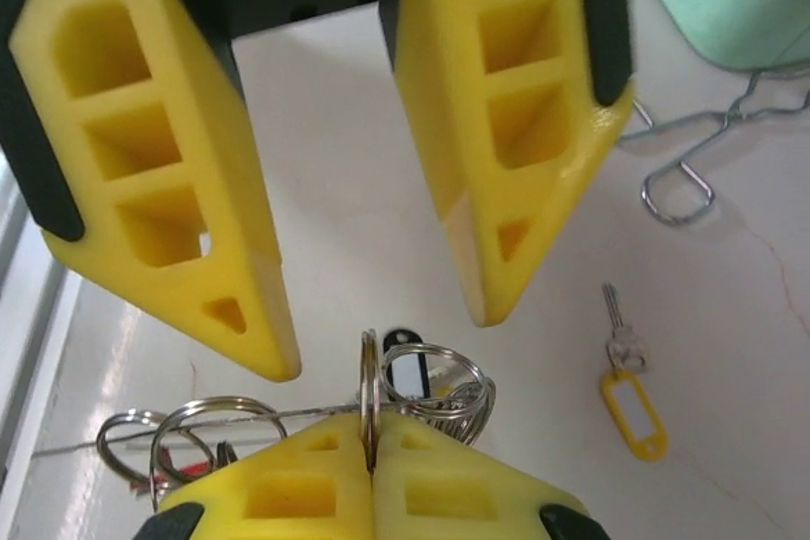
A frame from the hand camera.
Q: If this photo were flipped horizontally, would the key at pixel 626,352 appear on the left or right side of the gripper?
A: Left
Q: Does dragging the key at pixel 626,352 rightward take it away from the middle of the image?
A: Yes
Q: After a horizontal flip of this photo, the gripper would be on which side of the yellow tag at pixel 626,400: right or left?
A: Right
